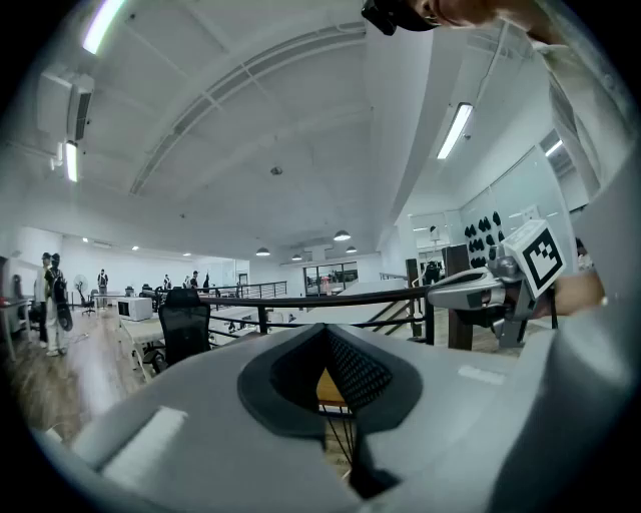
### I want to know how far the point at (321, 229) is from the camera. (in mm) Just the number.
5550

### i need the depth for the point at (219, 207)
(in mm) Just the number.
3811

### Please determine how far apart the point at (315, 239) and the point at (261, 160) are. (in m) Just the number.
3.713

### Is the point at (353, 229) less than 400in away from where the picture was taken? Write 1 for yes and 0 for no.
1

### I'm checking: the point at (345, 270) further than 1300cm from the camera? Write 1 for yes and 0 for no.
0

